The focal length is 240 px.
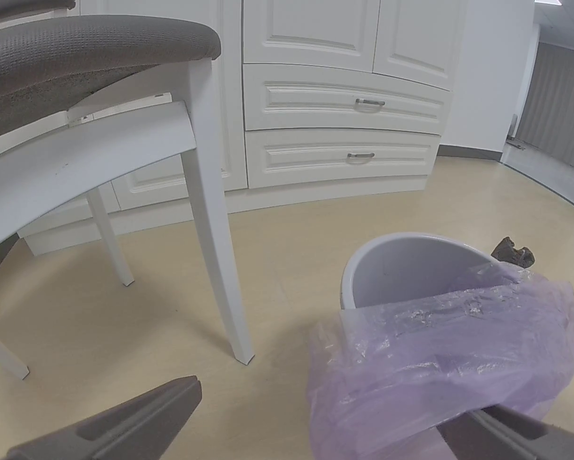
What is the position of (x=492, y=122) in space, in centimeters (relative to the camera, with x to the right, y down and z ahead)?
(171.7, -99.1, 160.7)

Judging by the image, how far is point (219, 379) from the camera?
352 millimetres

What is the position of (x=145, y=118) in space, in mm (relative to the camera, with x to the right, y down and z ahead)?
(-97, -78, 151)

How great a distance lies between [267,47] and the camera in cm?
57.3

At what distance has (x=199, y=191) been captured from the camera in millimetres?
214

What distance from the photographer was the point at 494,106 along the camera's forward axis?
152.8cm

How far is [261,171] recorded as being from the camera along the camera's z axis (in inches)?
30.09

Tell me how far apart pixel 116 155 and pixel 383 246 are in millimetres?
263

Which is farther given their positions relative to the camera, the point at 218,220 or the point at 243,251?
the point at 243,251

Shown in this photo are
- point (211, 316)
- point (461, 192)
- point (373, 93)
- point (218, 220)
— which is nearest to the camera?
point (218, 220)

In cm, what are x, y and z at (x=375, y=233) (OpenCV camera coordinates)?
(27.1, 0.7, 72.7)

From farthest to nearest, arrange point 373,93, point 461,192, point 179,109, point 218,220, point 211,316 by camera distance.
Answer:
point 461,192
point 373,93
point 211,316
point 218,220
point 179,109

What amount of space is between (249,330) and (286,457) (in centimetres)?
23.4

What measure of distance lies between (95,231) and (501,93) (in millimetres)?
2770

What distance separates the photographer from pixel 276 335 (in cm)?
42.9

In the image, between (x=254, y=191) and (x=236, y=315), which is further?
(x=254, y=191)

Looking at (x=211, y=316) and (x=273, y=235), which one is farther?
(x=273, y=235)

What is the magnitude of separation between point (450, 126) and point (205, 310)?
1975 millimetres

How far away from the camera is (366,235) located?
712 mm

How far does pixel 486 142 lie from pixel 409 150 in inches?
62.77

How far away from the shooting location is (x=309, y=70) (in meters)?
0.632

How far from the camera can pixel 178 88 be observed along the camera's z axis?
171 mm

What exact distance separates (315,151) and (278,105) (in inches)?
7.65
